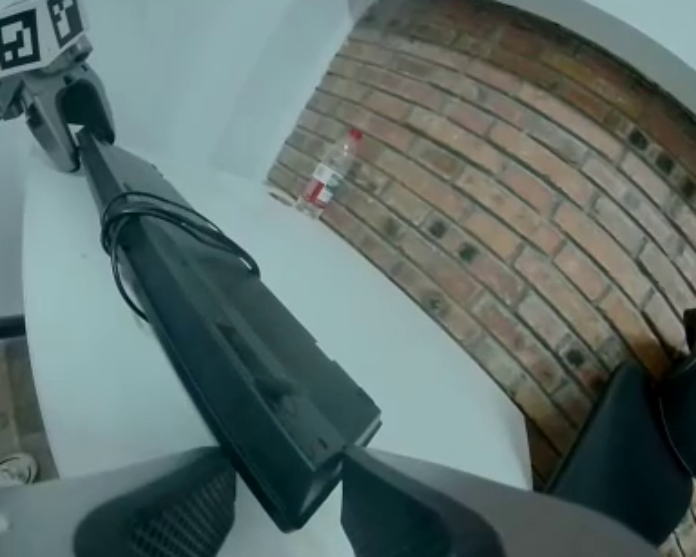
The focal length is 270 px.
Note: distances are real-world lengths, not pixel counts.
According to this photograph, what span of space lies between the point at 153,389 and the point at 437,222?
57.8 cm

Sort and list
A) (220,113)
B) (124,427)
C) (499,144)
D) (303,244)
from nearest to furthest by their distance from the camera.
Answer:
(124,427) < (303,244) < (499,144) < (220,113)

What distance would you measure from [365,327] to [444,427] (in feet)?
0.471

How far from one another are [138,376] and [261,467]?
8.7cm

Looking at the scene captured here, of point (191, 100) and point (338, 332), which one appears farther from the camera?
point (191, 100)

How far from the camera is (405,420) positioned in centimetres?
22.4

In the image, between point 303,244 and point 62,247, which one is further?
point 303,244

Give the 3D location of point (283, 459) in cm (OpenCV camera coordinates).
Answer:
(-2.1, 6.6, 8.5)

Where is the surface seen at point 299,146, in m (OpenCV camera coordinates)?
(-0.124, -0.377, 0.745)

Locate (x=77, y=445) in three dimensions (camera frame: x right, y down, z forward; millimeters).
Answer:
(-111, 68, 66)

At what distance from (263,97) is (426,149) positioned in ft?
1.412

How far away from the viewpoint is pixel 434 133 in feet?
1.918

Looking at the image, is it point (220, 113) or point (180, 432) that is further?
point (220, 113)

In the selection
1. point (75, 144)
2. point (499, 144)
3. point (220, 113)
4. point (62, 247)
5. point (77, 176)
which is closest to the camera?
point (62, 247)

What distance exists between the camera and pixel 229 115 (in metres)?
0.618

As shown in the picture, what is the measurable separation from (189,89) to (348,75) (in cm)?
40.9

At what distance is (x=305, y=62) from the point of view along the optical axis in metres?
0.658

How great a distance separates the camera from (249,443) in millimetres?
88

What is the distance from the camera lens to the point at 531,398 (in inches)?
18.87

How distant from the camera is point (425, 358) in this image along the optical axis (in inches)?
14.70

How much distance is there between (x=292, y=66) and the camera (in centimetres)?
64.1

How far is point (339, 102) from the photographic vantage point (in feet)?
2.262

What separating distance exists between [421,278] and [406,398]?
37.0 cm
